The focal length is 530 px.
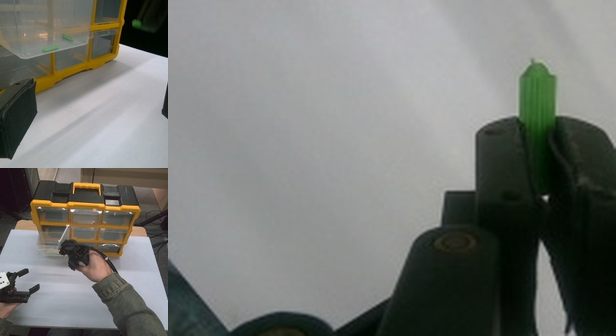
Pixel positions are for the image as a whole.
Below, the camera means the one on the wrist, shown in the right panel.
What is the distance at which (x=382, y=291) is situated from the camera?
10.69 inches

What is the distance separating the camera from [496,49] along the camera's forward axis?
24.4 centimetres

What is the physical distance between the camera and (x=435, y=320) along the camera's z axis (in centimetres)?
6.2

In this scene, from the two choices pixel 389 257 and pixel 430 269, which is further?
pixel 389 257

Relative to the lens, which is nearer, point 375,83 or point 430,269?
point 430,269

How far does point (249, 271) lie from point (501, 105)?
5.96 inches

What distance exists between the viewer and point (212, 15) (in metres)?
0.267

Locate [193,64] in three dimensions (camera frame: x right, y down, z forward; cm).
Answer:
(-9.1, -4.9, 27.2)

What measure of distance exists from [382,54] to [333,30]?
0.025 m

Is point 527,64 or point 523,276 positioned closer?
point 523,276

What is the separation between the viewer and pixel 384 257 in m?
0.268

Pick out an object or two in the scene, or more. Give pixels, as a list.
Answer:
- small ribbed green plastic peg [536,102]

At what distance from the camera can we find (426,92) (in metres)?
0.253

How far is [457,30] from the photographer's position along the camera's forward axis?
0.246m

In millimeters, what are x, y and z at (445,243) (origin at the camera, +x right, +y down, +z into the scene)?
(8, 11, 76)

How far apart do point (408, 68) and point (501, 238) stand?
0.182 metres

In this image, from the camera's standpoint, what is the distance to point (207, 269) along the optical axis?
11.29 inches
